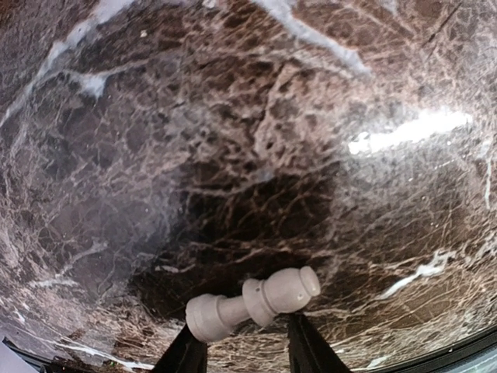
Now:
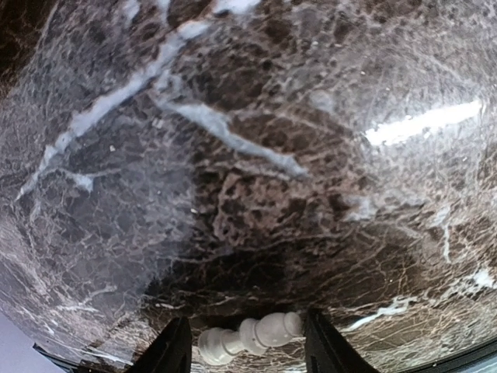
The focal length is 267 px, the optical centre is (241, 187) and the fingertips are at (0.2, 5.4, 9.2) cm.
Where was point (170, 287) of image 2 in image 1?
[179, 239]
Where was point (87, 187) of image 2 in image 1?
[95, 91]
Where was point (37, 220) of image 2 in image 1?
[19, 153]
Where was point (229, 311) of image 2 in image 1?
[251, 272]
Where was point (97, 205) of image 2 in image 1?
[103, 116]
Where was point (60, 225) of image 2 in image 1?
[48, 155]
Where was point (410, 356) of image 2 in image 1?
[432, 337]
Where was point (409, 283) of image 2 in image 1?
[452, 231]
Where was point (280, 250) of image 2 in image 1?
[331, 174]
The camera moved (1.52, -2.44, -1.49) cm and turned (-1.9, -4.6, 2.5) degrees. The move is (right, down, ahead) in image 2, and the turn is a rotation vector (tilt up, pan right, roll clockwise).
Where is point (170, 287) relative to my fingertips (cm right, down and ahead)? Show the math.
Match in image 1: (179, 239)
Lens distortion: too large to triangulate
Estimated depth ~ 9.3 cm
Right of the camera ~ -2.7 cm
Down from the camera ~ 3.8 cm
Offset = (right, down, depth) - fingertips = (-2.7, 3.8, 9.3) - (0.2, 5.4, 9.2) = (-2.9, -1.6, 0.1) cm
Between the fingers? maybe
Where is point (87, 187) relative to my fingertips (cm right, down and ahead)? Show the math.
Match in image 1: (95, 91)
Lens distortion: too large to triangulate
Estimated depth ~ 7.4 cm
Right of the camera ~ -4.8 cm
Down from the camera ~ 0.0 cm
Offset = (right, down, depth) - fingertips = (-4.8, 0.0, 7.4) - (0.2, 5.4, 9.2) = (-5.0, -5.4, -1.8) cm
Between the fingers? no
